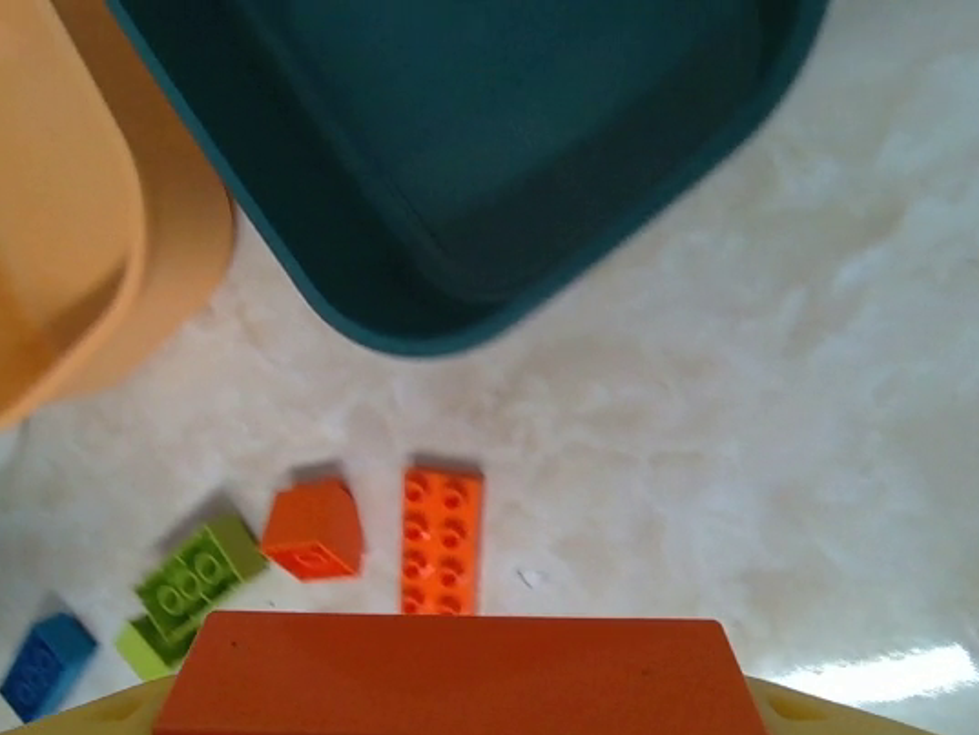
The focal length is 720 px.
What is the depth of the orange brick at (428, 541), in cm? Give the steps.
Actual size ≈ 3.1 cm
Edge pixels: (401, 540), (477, 543)
Apparent size = √((477 − 401)² + (543 − 540)²) = 76 px
Distance = focal length × actual size ÷ apparent size = 720 × 3.1 ÷ 76 = 29.4 cm
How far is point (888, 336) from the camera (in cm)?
21.5
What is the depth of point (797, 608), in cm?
24.1
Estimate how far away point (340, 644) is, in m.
0.09
